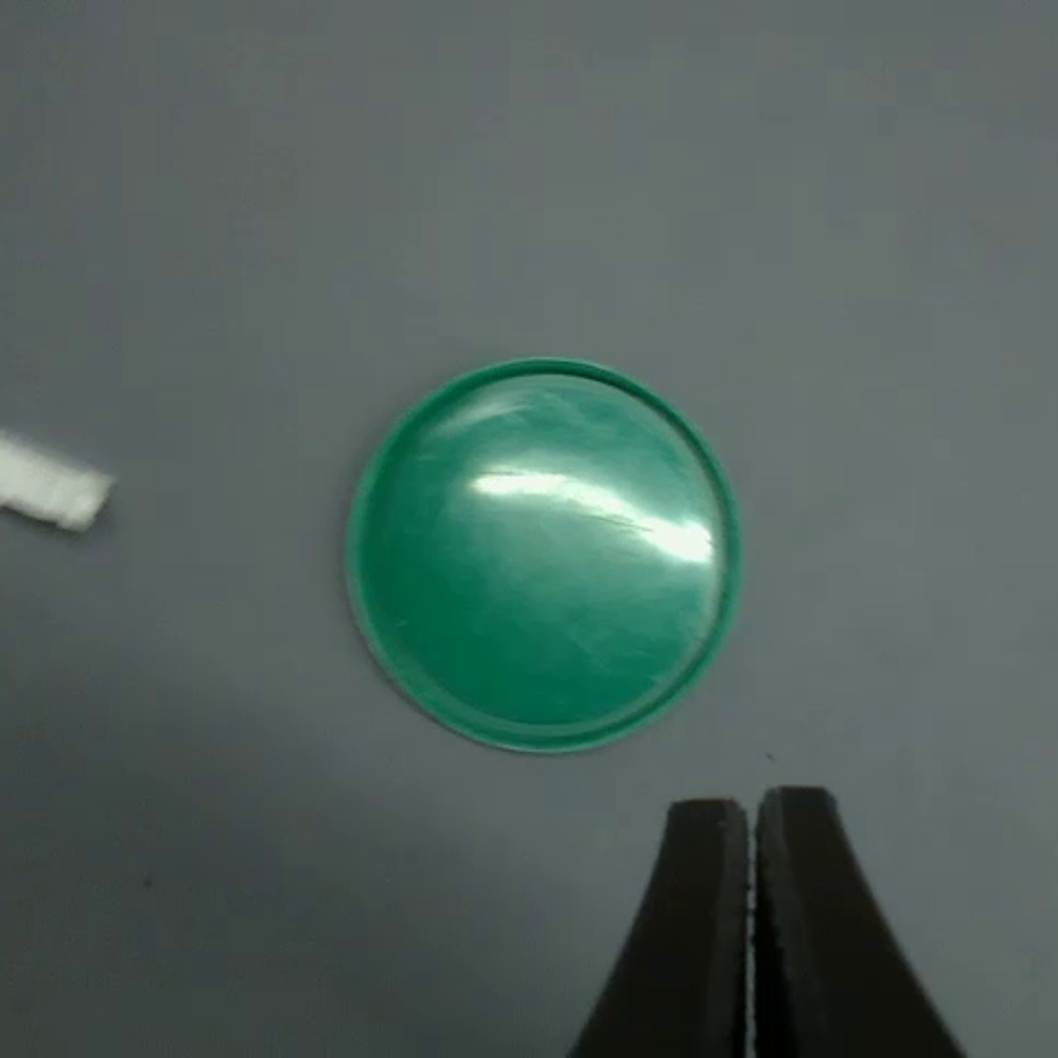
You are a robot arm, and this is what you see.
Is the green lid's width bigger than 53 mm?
Yep.
